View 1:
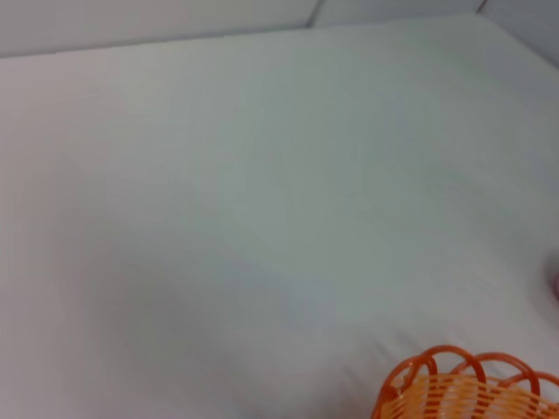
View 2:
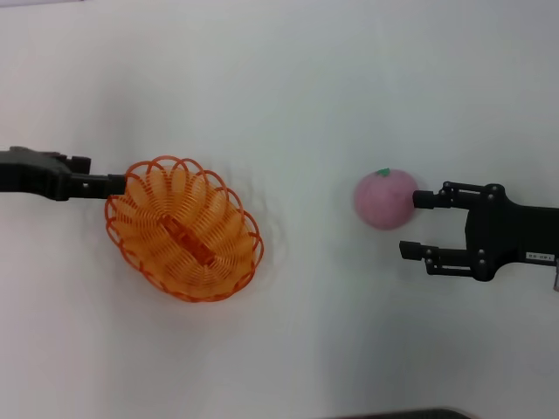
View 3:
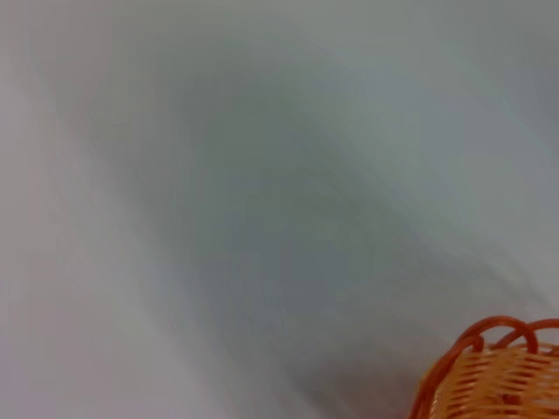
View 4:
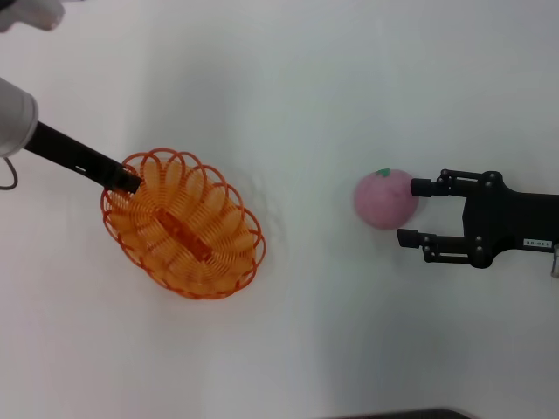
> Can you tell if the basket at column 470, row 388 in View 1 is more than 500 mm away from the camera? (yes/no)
no
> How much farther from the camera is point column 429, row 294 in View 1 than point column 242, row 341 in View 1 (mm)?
74 mm
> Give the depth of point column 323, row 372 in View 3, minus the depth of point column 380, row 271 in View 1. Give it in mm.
-110 mm
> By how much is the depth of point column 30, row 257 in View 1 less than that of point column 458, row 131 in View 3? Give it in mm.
42 mm
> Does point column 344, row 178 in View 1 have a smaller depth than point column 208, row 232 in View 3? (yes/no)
no
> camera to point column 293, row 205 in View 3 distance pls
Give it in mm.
246 mm
